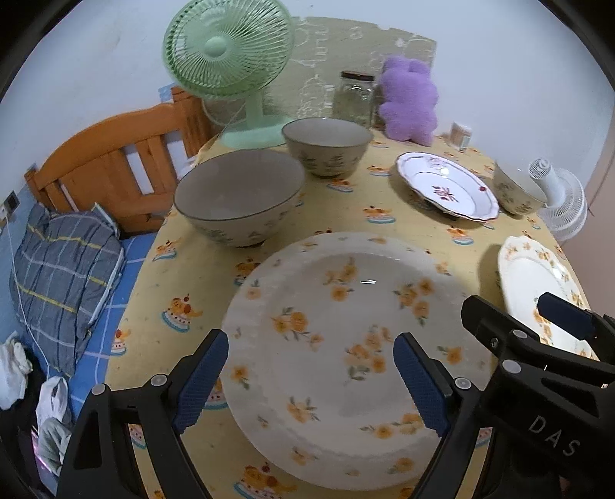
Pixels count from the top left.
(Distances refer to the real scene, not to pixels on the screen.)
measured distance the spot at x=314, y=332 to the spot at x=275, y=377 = 4.9 cm
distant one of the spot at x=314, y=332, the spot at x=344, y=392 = The spot at x=314, y=332
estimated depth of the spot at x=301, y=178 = 20.3 cm
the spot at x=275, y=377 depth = 14.7 cm
